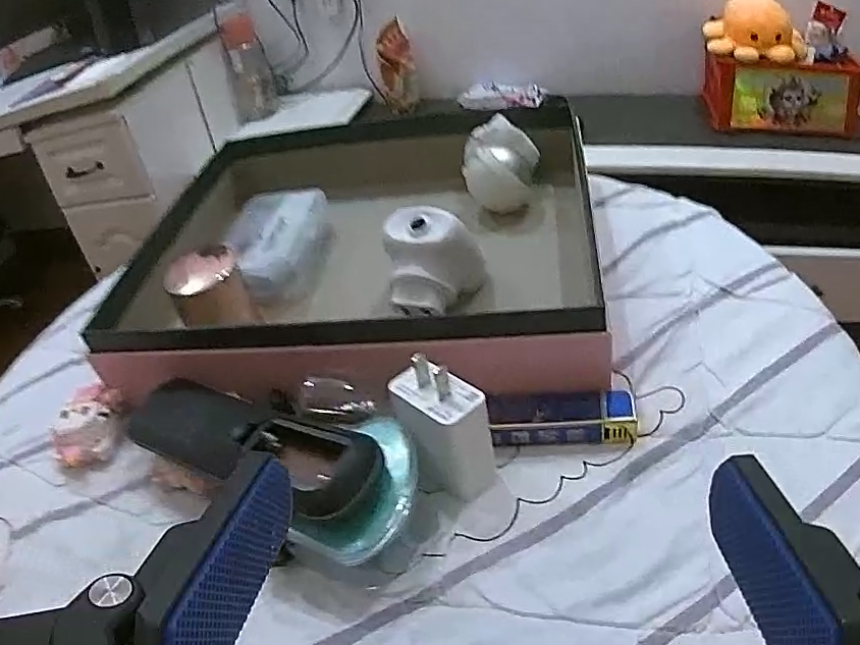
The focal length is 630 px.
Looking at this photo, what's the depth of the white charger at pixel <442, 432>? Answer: 24.1 centimeters
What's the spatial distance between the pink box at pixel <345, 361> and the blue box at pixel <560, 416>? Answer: 10.1 centimeters
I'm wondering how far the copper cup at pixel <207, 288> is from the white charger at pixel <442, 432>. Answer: 16.4 centimeters
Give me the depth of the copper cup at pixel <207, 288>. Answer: 31.4 centimeters
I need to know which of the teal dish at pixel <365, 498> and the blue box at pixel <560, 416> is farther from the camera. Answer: the blue box
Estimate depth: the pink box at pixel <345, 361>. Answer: 28.3 centimeters
